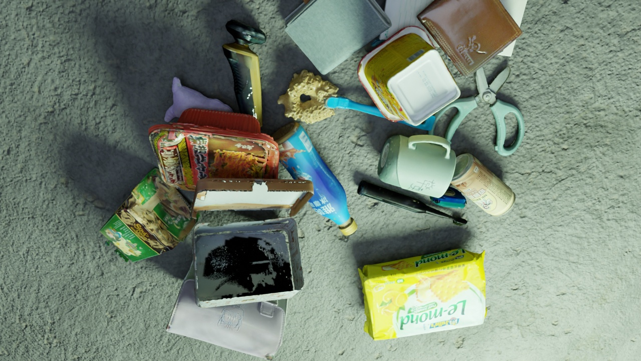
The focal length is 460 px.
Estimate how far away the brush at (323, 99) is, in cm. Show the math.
Edges: (292, 78), (431, 129)
True size across the line of sight ≈ 23.5 cm
Size in the image = √((431 − 292)² + (129 − 78)²) = 148 px
Depth = focal length × true size / size in the image = 460 × 23.5 / 148 = 73.0 cm
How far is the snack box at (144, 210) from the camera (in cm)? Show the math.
Edges: (118, 254), (180, 193)
True size across the line of sight ≈ 14.8 cm
Size in the image = √((180 − 118)² + (254 − 193)²) = 87 px
Depth = focal length × true size / size in the image = 460 × 14.8 / 87 = 78.3 cm
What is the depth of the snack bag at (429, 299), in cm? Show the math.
Edges: (363, 302), (485, 283)
True size across the line of sight ≈ 23.5 cm
Size in the image = √((485 − 363)² + (302 − 283)²) = 123 px
Depth = focal length × true size / size in the image = 460 × 23.5 / 123 = 87.9 cm
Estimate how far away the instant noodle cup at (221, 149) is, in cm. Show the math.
Edges: (157, 162), (277, 144)
True size across the line of sight ≈ 18.8 cm
Size in the image = √((277 − 157)² + (162 − 144)²) = 121 px
Depth = focal length × true size / size in the image = 460 × 18.8 / 121 = 71.5 cm
